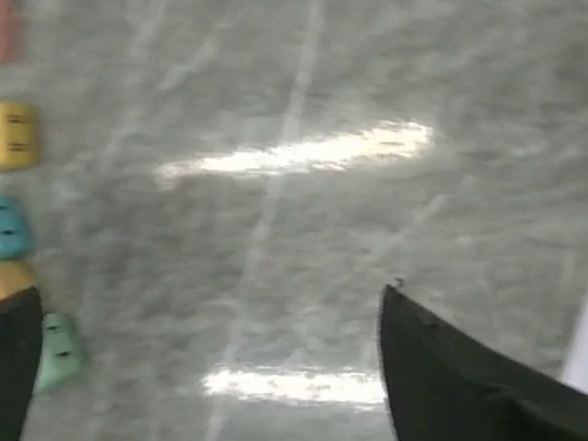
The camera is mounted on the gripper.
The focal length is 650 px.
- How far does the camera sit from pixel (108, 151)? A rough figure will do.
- 383 millimetres
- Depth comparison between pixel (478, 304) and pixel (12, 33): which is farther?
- pixel (12, 33)
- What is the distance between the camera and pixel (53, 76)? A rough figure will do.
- 399 millimetres
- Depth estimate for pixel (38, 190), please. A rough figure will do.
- 409 millimetres
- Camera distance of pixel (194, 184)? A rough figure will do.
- 358 millimetres
